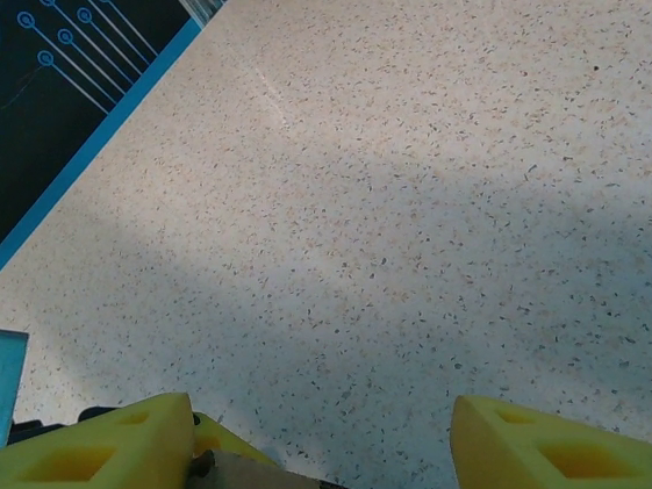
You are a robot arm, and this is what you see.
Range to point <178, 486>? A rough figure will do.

8 centimeters

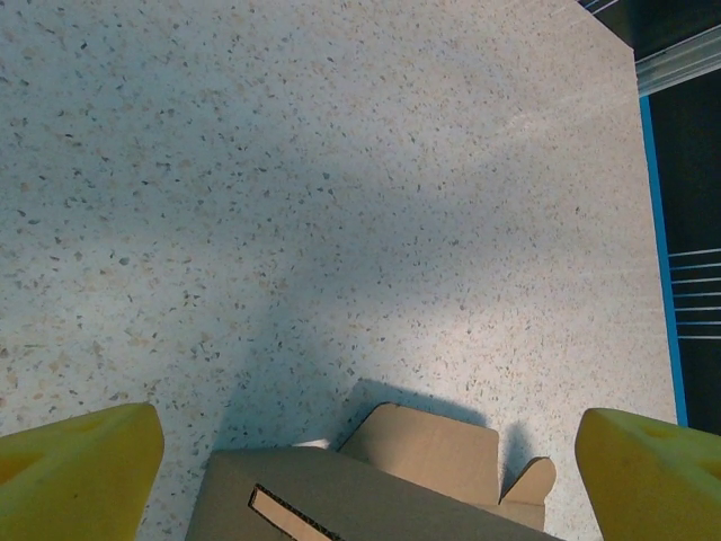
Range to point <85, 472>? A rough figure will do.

7 centimeters

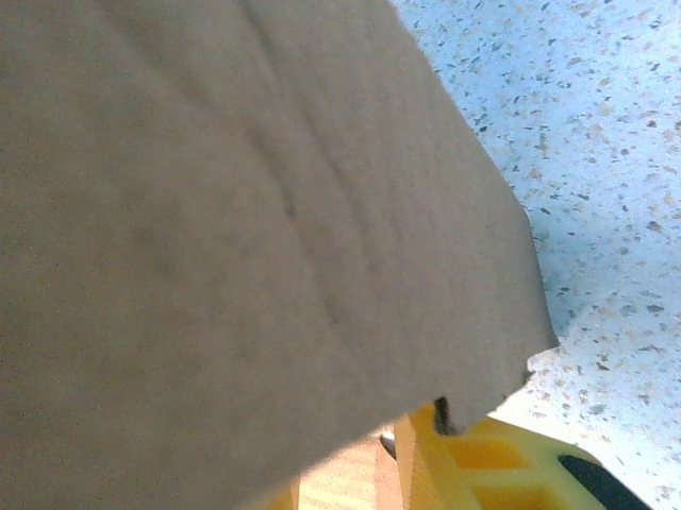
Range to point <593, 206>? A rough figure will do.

13 centimeters

